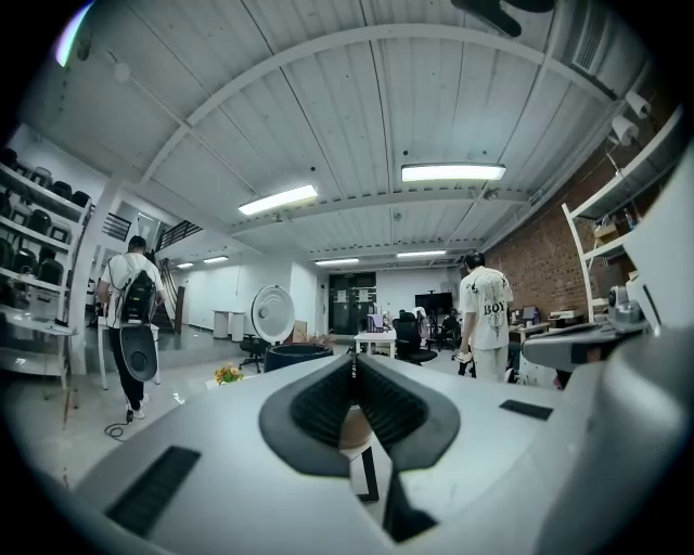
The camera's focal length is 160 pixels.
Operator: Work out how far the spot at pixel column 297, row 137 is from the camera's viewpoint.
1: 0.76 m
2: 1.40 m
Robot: 2
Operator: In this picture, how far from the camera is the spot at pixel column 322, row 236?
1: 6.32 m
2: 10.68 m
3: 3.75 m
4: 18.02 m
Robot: 3
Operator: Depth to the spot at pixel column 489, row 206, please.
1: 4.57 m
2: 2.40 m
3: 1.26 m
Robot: 2
